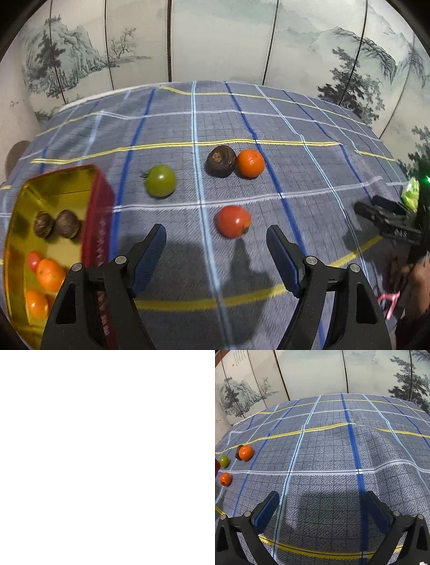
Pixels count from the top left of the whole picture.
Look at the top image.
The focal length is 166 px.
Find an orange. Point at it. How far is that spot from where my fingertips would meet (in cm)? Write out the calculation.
Where the fingertips would meet: at (214, 225), depth ≈ 13.1 cm
Orange: at (250, 163), depth ≈ 19.9 cm
Ahead = object depth - fingertip depth = 19.9 - 13.1 = 6.8 cm
Right of the fingertips ≈ 4.3 cm
Down from the fingertips ≈ -5.8 cm
Straight-line distance = sqrt(ahead^2 + right^2 + down^2) = sqrt(6.8^2 + 4.3^2 + (-5.8)^2) = 9.9 cm
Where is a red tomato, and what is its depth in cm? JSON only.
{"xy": [234, 221], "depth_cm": 15.1}
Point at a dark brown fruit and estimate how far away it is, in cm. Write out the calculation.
Position in the image: (221, 161)
Opposite edges: (218, 177), (223, 145)
Size in pixels = sqrt((223 - 218)^2 + (177 - 145)^2) = 32 px
Real size ≈ 4.2 cm
Depth = focal length * real size / size in pixels = 166 * 4.2 / 32 = 21.8 cm
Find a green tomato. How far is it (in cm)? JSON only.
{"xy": [160, 180], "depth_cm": 17.1}
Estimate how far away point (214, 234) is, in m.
0.17
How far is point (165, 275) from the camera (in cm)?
13.4
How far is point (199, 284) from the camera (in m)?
0.13
